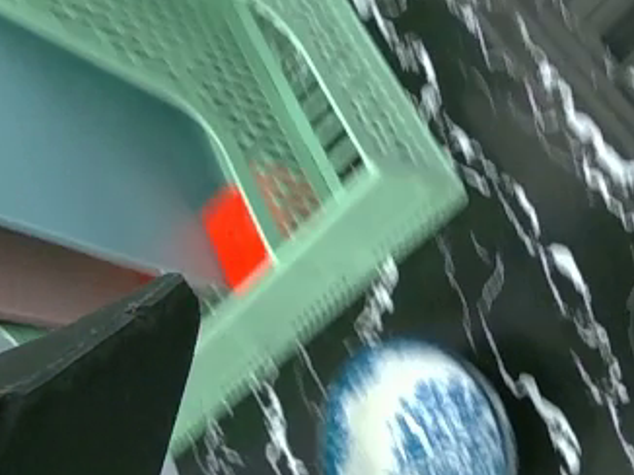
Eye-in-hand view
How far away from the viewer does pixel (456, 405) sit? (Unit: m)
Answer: 0.425 m
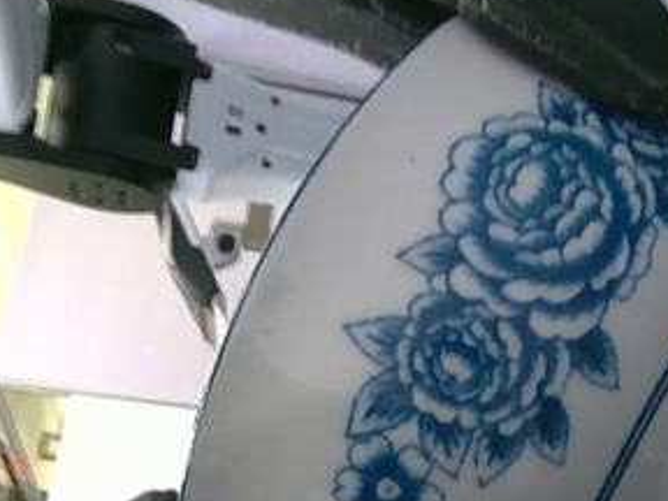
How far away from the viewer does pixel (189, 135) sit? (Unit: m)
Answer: 0.486 m
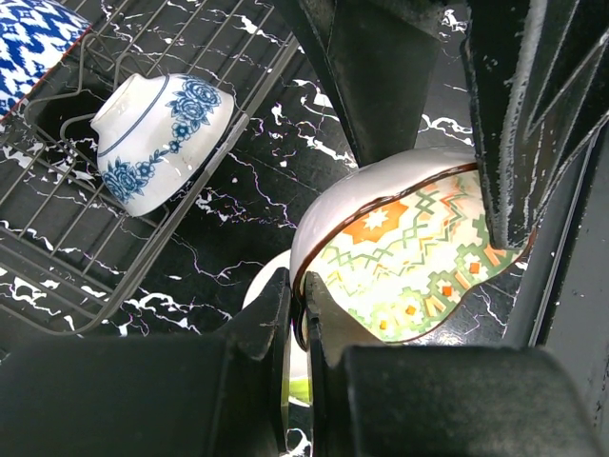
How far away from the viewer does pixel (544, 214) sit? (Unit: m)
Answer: 0.377 m
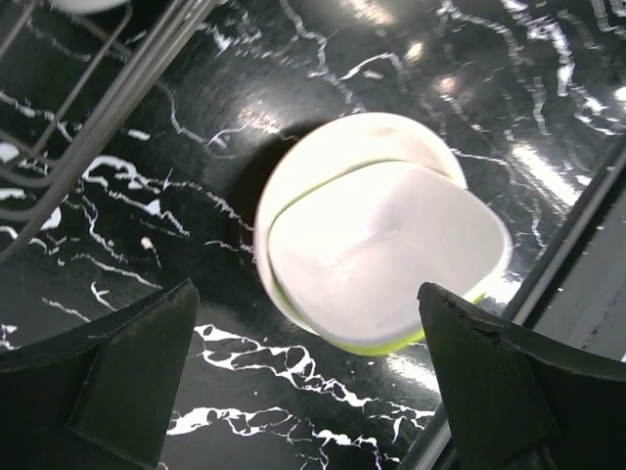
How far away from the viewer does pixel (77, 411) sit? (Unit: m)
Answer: 0.072 m
